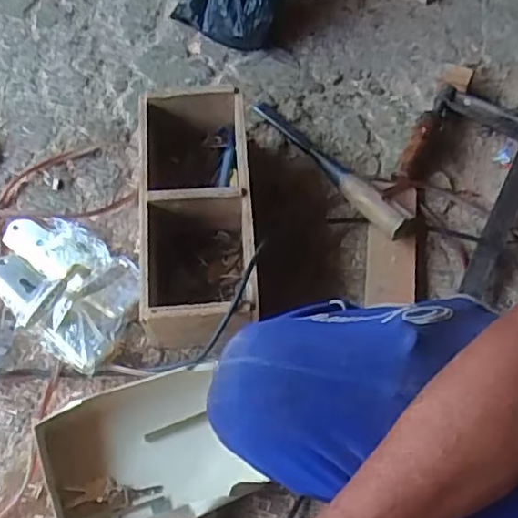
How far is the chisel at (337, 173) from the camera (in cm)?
81.6
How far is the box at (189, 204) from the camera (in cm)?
74.2
